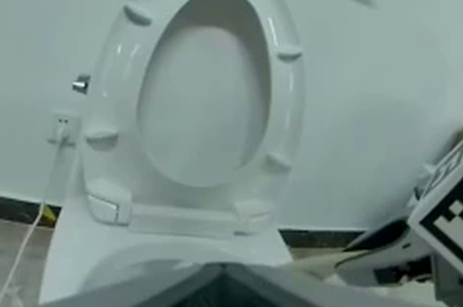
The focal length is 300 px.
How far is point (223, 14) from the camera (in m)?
0.487
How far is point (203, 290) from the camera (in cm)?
9.1
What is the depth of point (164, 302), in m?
0.078
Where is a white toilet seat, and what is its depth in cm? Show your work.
Location: (138, 195)
Edges: (91, 83), (302, 107)
Apparent size = sqrt((302 - 91)**2 + (107 - 83)**2) = 212 px
Actual size ~ 34.3 cm
Depth = focal length * actual size / apparent size = 300 * 34.3 / 212 = 48.5 cm
